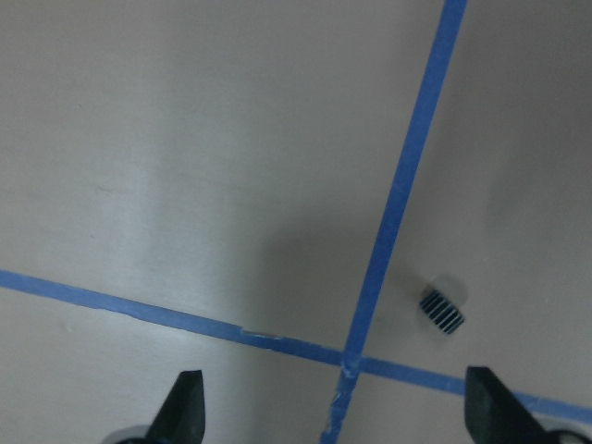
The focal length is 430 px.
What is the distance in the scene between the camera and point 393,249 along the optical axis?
0.223 meters

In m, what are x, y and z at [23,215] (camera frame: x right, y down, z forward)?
(-0.145, -0.004, 0.226)

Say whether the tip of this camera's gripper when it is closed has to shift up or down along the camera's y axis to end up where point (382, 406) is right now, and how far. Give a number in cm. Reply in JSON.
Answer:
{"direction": "down", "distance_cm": 4.6}

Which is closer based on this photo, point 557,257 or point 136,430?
point 557,257

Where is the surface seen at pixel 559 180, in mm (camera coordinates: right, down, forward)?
(129, -21, 212)

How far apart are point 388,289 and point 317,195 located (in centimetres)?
6.3

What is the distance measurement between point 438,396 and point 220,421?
126 mm

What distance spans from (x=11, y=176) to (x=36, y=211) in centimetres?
2.1

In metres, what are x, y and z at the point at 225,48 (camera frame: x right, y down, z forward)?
(-0.035, -0.084, 0.205)

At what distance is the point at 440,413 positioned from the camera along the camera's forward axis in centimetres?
24.3

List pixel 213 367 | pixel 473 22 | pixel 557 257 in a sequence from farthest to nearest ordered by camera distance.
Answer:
1. pixel 213 367
2. pixel 557 257
3. pixel 473 22

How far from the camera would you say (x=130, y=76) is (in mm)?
209

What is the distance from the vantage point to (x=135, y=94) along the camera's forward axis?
0.691ft

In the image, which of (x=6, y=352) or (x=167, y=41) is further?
(x=6, y=352)

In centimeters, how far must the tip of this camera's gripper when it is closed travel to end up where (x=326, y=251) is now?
7.7

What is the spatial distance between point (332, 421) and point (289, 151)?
0.509ft

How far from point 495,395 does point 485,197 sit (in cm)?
11.7

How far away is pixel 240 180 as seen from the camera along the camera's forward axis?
0.218 metres

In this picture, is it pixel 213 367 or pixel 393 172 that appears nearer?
pixel 393 172

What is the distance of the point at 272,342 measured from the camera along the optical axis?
237 mm

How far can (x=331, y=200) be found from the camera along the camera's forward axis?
218 millimetres

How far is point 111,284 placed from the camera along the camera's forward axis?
0.233 m

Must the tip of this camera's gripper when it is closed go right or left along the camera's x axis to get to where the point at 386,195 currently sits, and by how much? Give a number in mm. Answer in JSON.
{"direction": "right", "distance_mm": 32}

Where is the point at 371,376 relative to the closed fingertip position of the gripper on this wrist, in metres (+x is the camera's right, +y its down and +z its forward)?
(0.028, 0.027, 0.079)

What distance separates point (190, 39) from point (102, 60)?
0.045 metres

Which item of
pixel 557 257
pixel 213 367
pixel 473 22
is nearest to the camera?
pixel 473 22

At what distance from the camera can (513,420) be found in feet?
0.367
